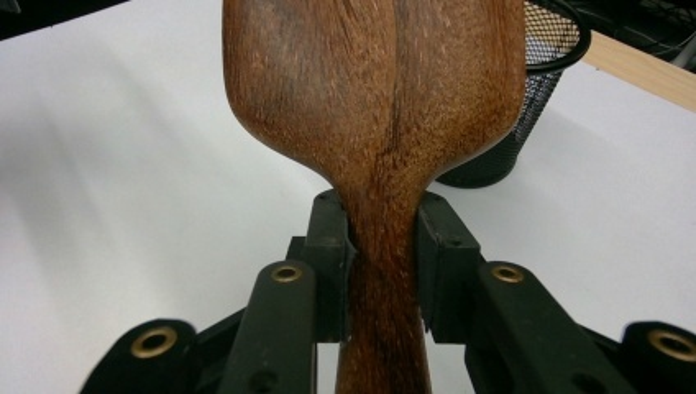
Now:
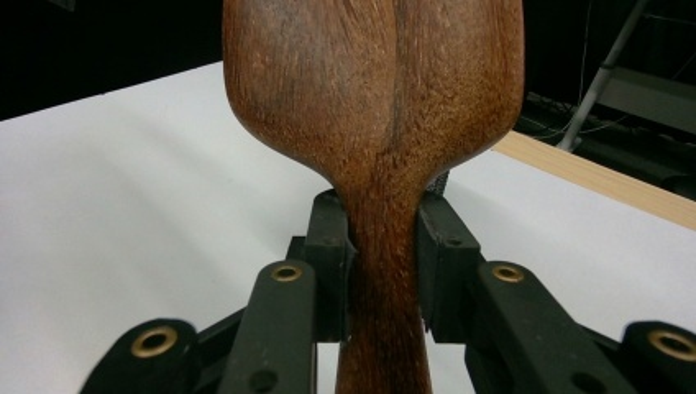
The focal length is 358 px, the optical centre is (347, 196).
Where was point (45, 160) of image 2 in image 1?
[119, 59]
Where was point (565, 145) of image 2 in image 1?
[681, 63]
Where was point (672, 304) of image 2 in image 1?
out of view
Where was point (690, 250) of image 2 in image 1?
out of view
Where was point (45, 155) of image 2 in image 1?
[118, 54]
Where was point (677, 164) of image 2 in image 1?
out of view
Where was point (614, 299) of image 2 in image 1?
out of view
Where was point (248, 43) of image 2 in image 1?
moved
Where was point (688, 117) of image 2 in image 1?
out of view
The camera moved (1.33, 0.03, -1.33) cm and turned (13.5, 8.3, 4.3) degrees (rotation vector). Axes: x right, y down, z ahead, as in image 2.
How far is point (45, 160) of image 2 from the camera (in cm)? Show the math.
Match in image 1: (119, 59)
Lens distortion: small
Without the rotation = (119, 59) rotated by (-13.5, -8.3, -4.3) degrees = (47, 160)
Parallax in x = 47 − 45 = 2 px, too small to triangulate
Depth by eye ≈ 33.4 cm
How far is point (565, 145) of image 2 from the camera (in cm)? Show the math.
Match in image 1: (681, 63)
Lens distortion: small
Without the rotation = (681, 63) rotated by (-13.5, -8.3, -4.3) degrees = (574, 143)
Parallax in x = 574 − 565 = 9 px, too small to triangulate
Depth by eye ≈ 152.2 cm
